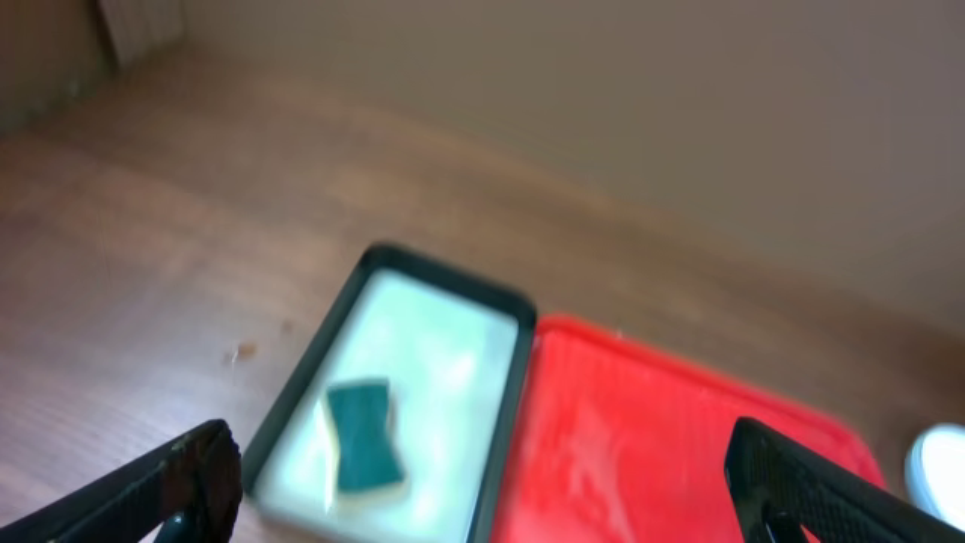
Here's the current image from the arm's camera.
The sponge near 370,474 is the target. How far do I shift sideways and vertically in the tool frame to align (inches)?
left by 3.4 / down by 8.9
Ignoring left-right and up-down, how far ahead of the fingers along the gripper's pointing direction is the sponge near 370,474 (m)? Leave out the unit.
0.193
